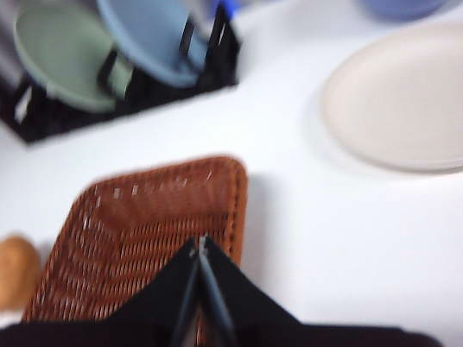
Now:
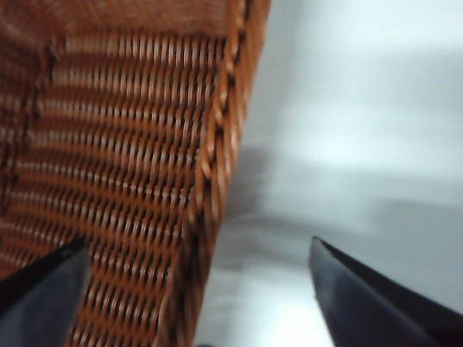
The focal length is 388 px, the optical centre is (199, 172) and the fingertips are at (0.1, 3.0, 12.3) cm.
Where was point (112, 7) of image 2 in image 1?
[160, 207]
